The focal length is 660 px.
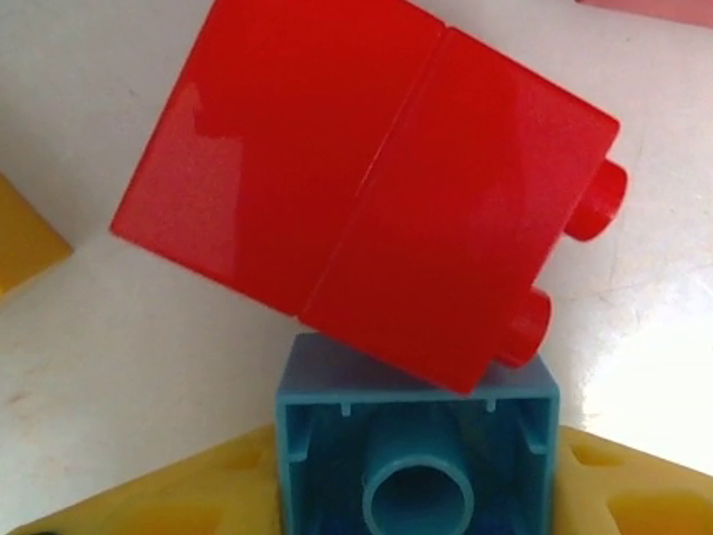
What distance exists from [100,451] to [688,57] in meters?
0.103

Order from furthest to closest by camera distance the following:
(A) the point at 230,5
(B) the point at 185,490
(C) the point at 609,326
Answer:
(C) the point at 609,326 > (B) the point at 185,490 > (A) the point at 230,5

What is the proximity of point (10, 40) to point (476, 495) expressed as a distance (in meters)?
0.088

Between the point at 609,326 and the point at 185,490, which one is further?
the point at 609,326

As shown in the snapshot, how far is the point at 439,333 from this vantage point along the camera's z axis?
6.4 cm

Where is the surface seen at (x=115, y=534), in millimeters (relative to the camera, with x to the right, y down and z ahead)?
(-25, 28, 72)

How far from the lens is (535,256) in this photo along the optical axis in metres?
0.063

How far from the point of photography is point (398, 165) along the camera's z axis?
0.060 metres

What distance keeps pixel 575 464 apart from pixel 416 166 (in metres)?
0.042

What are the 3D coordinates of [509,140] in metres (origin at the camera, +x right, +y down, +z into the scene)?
(0.014, -0.012, 0.059)

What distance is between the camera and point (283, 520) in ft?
0.260

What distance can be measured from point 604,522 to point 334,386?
32 millimetres

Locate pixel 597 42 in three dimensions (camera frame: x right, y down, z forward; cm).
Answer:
(3.3, -3.1, 8.6)

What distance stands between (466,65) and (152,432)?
74 millimetres

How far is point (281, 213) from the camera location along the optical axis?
0.061 meters

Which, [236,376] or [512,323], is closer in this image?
[512,323]

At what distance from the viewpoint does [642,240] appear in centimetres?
9.3

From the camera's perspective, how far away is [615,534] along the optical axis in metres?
0.063

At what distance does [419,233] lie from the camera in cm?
6.2

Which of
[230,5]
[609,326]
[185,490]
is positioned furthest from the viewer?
[609,326]

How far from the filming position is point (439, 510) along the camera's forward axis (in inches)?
3.36
